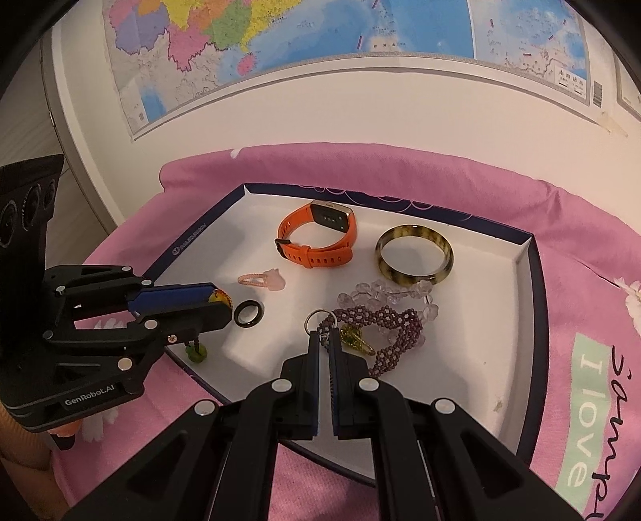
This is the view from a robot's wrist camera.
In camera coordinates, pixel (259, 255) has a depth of 21.3 cm.
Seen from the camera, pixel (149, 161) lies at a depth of 49.7 cm.
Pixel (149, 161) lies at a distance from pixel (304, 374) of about 71.6 cm.
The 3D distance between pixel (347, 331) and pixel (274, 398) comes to 7.3 cm.
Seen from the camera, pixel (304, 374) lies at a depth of 8.7 cm.
